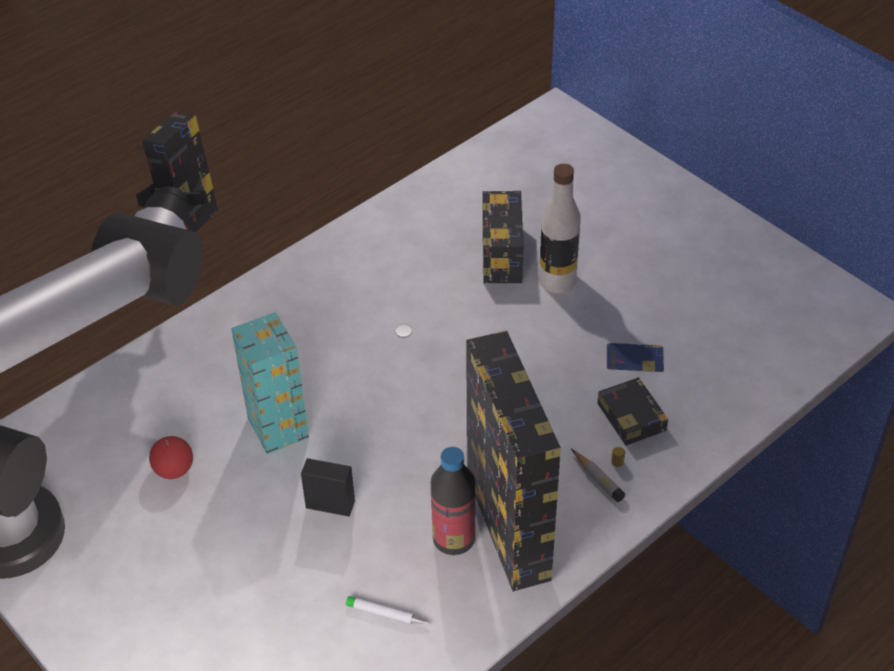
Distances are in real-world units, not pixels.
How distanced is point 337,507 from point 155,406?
34.7 centimetres

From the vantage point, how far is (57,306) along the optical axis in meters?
1.818

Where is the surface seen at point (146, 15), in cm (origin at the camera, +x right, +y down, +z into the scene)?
(-92.7, -98.8, 443.4)

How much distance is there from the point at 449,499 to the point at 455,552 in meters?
0.119

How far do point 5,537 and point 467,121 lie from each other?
2.403m

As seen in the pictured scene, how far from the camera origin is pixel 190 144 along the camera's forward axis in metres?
2.176

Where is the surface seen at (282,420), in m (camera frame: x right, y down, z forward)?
(-0.233, 0.121, 2.038)

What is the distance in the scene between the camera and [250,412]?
2072 millimetres

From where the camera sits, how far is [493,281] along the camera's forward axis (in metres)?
2.298

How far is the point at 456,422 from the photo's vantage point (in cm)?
210.8

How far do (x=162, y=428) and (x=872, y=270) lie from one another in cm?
112.4

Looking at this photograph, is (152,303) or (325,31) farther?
(325,31)

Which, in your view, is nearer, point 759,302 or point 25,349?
point 25,349

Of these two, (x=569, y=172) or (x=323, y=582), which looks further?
(x=569, y=172)

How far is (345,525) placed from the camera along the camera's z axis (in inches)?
78.24

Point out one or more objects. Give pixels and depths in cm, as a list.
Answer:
- cylinder [617,457]: 203.0 cm
- box [271,382]: 197.2 cm

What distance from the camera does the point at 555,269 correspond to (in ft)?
7.375

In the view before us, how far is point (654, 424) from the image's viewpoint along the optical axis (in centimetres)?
206.5
